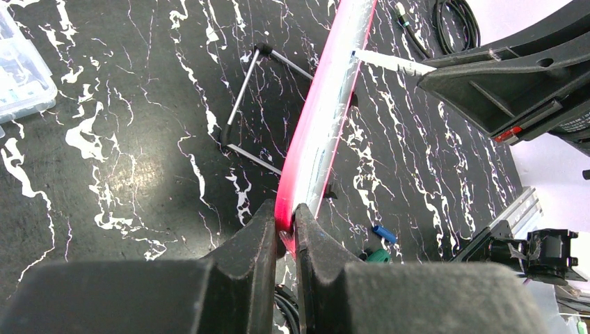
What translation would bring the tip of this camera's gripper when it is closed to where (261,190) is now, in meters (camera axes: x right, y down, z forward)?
(-0.032, 0.007, 0.218)

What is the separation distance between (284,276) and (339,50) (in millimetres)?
297

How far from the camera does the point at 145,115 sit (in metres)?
0.310

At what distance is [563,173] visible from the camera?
70.9 centimetres

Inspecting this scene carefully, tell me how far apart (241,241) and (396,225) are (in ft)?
1.447

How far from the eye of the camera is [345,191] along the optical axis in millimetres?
437

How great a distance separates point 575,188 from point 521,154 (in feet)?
0.435

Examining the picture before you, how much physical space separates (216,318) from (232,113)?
13.42 inches

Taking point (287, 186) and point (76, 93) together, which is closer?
point (287, 186)

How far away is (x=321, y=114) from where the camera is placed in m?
0.123

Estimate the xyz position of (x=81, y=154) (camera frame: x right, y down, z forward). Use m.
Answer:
(-0.193, -0.015, 0.275)

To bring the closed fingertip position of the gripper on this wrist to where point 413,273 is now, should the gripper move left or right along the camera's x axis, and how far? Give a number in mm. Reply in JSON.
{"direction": "right", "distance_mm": 16}

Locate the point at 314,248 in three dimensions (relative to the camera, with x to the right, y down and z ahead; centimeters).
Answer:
(0.7, 2.2, 8.6)

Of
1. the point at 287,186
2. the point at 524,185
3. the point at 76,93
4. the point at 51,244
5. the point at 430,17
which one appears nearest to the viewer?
the point at 287,186

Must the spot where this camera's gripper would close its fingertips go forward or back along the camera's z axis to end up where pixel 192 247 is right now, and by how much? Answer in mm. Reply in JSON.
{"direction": "forward", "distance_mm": 165}

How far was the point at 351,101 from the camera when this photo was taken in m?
0.469

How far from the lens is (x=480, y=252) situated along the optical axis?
1.910 feet

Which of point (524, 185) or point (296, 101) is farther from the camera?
point (524, 185)

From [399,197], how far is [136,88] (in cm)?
41.1

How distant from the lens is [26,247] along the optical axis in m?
0.245

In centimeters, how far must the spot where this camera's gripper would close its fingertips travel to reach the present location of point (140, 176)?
21.0

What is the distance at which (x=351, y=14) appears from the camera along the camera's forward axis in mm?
138

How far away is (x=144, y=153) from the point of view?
0.304 m

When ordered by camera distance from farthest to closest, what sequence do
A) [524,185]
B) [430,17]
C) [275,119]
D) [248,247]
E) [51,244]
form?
[524,185]
[430,17]
[275,119]
[51,244]
[248,247]

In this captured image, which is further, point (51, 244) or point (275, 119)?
point (275, 119)

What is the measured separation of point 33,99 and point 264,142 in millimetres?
225

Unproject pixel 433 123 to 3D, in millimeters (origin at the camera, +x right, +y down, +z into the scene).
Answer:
(281, -90, 582)
